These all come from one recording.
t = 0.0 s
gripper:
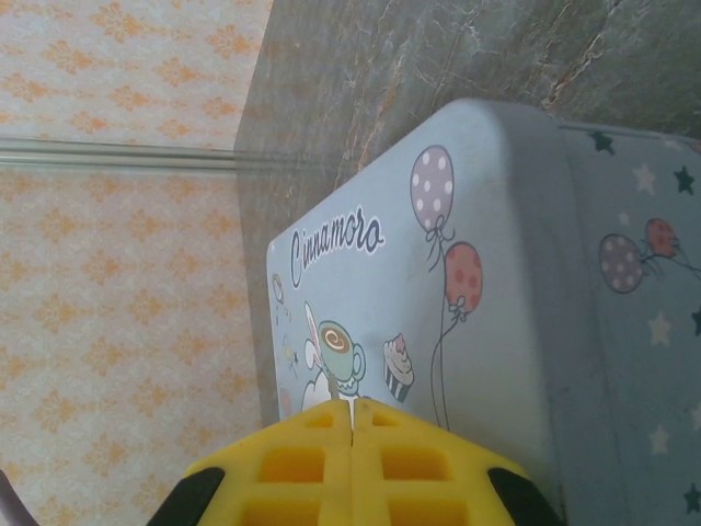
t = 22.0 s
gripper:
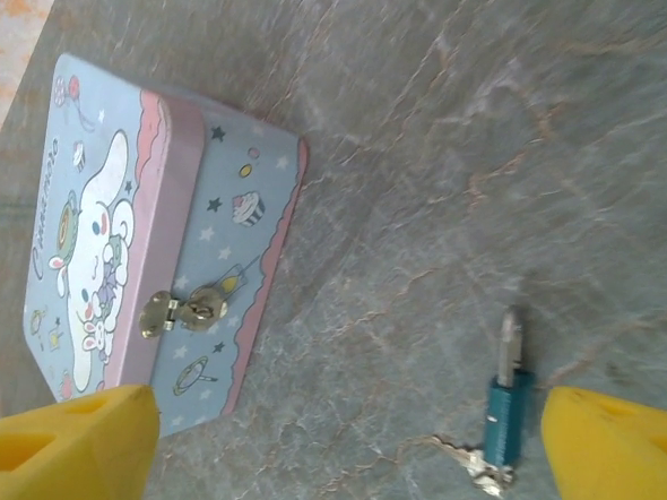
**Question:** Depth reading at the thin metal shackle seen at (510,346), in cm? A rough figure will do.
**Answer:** 14

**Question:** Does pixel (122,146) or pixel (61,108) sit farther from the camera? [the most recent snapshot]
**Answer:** pixel (61,108)

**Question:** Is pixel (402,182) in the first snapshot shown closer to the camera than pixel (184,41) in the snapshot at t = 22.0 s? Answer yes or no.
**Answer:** yes

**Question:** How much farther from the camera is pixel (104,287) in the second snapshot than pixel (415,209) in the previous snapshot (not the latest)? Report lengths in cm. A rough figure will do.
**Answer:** 11

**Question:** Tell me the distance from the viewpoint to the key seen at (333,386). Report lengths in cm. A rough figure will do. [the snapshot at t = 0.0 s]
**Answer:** 14

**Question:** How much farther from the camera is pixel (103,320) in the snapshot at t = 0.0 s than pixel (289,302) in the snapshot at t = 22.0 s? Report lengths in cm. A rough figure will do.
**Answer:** 44

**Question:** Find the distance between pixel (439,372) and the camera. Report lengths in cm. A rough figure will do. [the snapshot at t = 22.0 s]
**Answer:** 17

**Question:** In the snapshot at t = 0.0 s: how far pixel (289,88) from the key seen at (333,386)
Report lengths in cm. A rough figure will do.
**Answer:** 37

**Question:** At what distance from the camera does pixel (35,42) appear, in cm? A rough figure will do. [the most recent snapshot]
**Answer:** 51

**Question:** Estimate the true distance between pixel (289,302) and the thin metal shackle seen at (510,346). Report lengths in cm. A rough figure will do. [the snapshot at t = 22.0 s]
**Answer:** 12

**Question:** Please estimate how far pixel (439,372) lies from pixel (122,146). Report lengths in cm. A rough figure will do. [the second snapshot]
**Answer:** 16

